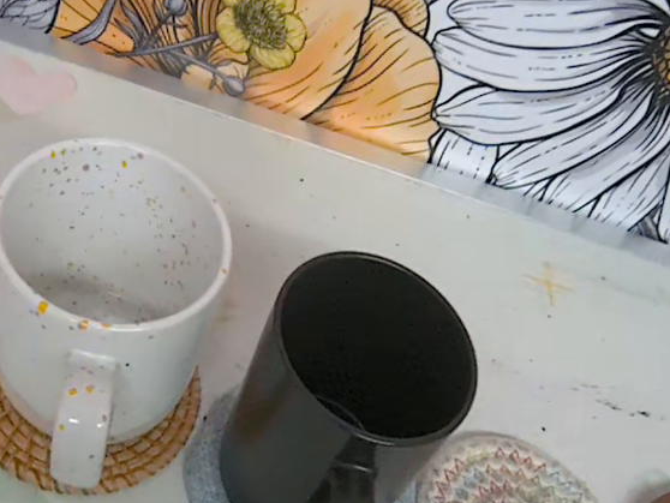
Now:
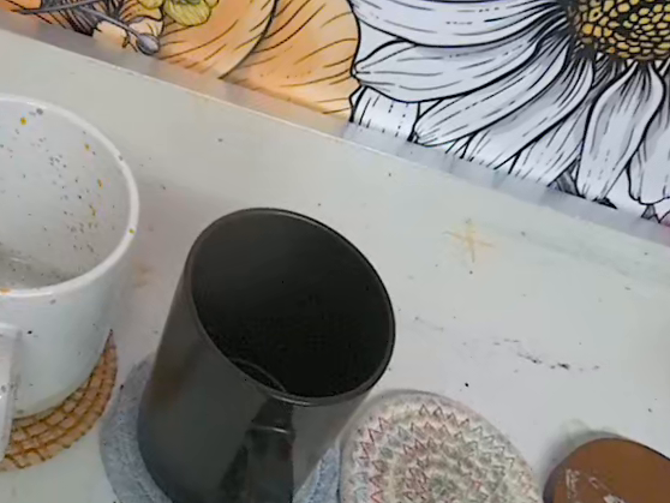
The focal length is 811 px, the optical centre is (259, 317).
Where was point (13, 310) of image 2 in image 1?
[114, 343]
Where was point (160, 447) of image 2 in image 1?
[241, 478]
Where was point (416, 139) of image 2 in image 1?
[494, 182]
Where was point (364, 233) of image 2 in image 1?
[444, 276]
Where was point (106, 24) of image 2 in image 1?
[194, 67]
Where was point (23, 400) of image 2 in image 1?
[117, 428]
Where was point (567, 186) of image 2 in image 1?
[648, 231]
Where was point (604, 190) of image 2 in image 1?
out of view
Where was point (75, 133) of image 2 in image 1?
[172, 177]
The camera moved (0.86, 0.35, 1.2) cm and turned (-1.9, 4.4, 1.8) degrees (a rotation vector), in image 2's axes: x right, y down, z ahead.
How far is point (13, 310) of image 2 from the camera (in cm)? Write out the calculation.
Match in image 1: (114, 343)
Lens distortion: small
Without the rotation = (114, 343) rotated by (1.9, -4.4, -1.8) degrees = (49, 322)
Parallax in x = 49 - 13 = 36 px
Pixels from centre = 49 - 259 = -210 px
Depth = (focal length * move right - pixels from centre * move ahead) / parallax = (811 * 0.86 - (-210) * 1.2) / 36 = (697.46 - (-252)) / 36 = 949.46 / 36 = 26.4 cm
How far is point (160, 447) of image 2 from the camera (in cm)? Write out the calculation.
Match in image 1: (241, 478)
Lens distortion: small, but non-square pixels can throw off triangulation
Estimated depth ≈ 32.4 cm
